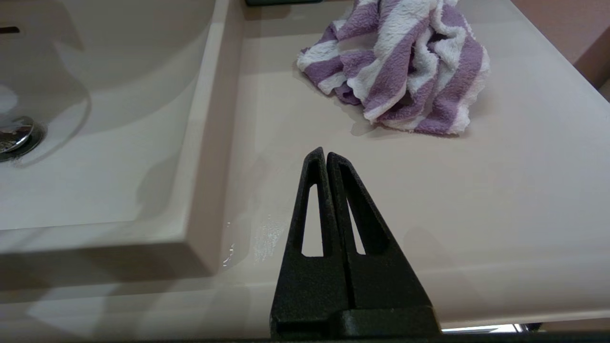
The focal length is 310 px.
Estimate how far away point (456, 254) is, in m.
0.207
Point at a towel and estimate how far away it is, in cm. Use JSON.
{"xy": [400, 72], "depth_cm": 23.8}
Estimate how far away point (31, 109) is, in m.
0.417
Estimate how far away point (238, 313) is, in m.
0.197
